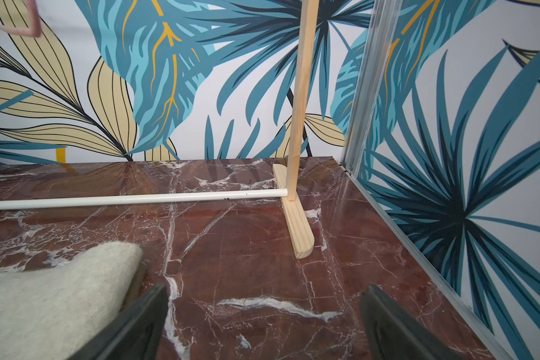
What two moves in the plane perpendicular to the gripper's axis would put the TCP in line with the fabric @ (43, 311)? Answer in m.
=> left by 0.191 / down by 0.086
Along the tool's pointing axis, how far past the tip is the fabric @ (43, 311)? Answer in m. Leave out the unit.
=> 0.046
